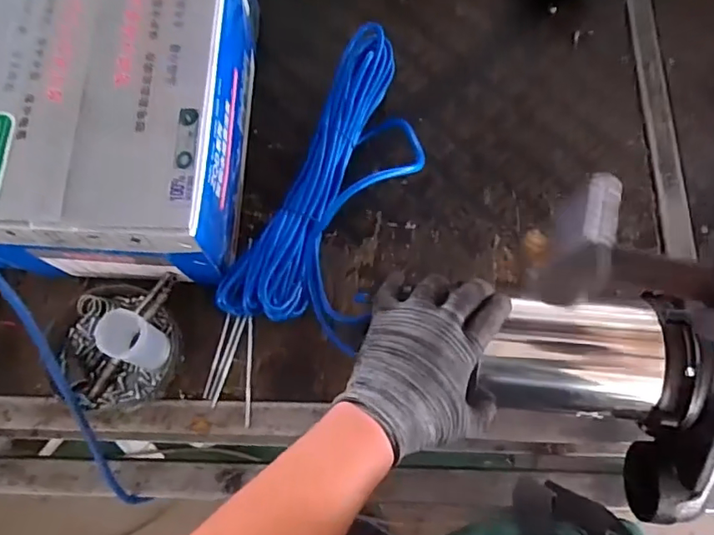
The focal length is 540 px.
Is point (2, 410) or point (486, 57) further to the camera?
point (486, 57)

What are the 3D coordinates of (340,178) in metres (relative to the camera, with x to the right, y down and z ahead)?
(-0.020, -0.107, 0.646)

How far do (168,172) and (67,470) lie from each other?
358 mm

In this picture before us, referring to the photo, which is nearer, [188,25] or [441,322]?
[441,322]

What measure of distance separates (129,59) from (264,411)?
38.9 cm

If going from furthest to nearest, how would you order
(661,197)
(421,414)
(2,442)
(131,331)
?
(2,442)
(661,197)
(131,331)
(421,414)

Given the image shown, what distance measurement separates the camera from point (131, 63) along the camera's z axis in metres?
0.520

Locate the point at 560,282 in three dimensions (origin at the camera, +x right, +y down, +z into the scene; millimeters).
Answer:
(130, 10, 344)

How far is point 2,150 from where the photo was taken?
1.640ft

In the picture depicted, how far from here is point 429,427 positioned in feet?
1.462

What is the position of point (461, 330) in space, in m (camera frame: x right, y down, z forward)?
(0.089, 0.054, 0.458)

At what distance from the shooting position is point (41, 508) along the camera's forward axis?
52.11 inches

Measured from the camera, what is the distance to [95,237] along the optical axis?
0.490m

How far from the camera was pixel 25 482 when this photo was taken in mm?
598

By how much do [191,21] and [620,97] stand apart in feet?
1.801

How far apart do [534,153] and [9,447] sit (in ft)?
4.552

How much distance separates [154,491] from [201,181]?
0.344m

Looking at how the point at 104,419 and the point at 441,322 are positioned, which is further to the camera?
the point at 104,419

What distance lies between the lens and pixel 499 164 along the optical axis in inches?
27.14

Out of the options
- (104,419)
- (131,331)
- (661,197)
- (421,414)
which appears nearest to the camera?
(421,414)

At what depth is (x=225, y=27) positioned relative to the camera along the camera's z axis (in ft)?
1.882

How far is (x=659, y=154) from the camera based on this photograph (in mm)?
691

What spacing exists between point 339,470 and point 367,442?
3.7cm
